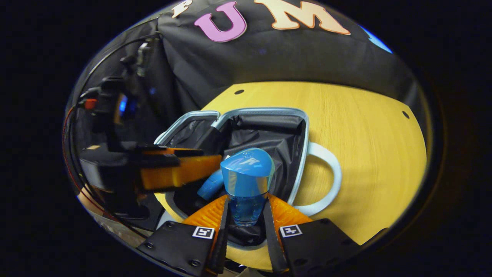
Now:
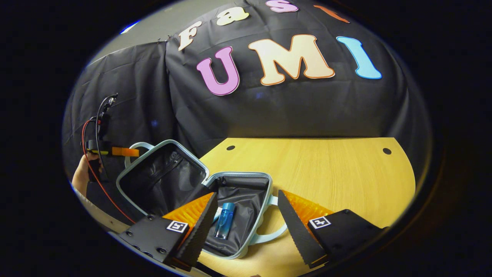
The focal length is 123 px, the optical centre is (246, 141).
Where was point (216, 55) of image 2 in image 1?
[218, 9]
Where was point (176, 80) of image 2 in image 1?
[170, 40]
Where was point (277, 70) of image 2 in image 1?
[290, 18]
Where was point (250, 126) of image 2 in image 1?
[260, 70]
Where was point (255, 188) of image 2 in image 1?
[282, 131]
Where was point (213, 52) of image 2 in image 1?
[213, 8]
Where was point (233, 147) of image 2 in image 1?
[242, 91]
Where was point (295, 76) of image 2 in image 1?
[310, 25]
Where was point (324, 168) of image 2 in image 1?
[349, 115]
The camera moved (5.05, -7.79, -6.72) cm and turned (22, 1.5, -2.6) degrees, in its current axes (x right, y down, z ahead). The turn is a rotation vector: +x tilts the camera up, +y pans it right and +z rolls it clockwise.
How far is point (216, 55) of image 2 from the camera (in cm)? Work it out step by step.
Same point in image 1: (218, 9)
Lens distortion: too large to triangulate
Estimated depth ≈ 53.9 cm
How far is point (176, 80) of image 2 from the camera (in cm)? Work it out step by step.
Same point in image 1: (170, 40)
Lens distortion: too large to triangulate
Estimated depth ≈ 73.9 cm
